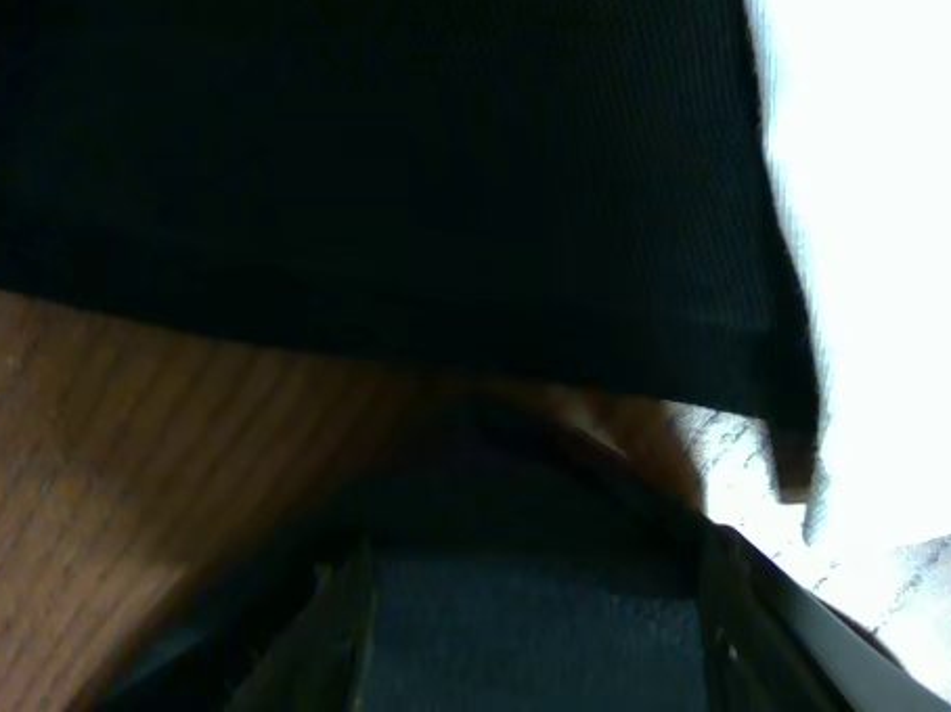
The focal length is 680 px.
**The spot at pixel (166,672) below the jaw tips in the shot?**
yes

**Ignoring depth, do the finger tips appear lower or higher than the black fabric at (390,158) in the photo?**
lower

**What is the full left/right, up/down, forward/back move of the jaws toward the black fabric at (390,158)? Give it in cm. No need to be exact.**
left 2 cm, up 6 cm, forward 0 cm

